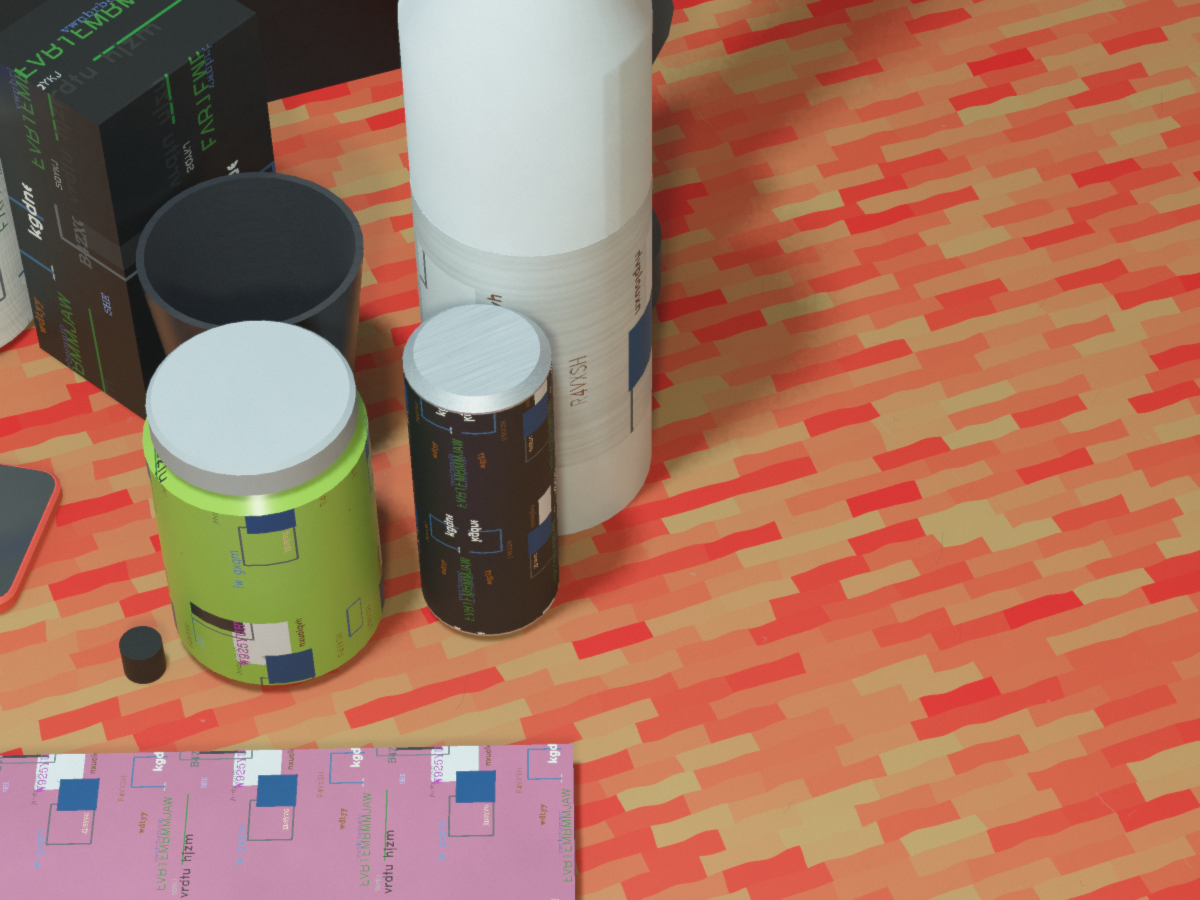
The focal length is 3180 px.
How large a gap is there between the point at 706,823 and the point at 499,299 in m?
0.204

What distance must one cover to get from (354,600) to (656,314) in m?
0.216

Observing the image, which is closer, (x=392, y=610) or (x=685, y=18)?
(x=392, y=610)

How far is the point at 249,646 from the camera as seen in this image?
1.171 m

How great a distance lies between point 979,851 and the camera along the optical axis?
1142 mm

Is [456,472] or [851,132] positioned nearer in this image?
[456,472]

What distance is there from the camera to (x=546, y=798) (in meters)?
1.144

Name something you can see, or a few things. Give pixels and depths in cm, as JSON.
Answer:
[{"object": "can", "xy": [483, 467], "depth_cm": 113.2}, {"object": "jar", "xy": [265, 502], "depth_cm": 111.5}]

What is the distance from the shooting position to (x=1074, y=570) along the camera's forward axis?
1228 millimetres

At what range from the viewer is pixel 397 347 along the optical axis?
1311 millimetres

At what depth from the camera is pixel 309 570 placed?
114.4 centimetres

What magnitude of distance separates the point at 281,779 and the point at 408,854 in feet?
0.189

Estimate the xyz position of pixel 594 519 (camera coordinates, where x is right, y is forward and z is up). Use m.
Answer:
(-0.002, 1.242, -0.027)

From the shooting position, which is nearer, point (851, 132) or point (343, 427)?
point (343, 427)

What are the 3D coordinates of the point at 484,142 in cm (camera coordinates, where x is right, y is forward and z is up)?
(-4.0, 108.8, 10.5)

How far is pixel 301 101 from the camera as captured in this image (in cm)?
141.1

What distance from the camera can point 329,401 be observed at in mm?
1123

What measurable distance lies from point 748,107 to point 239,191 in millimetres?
277
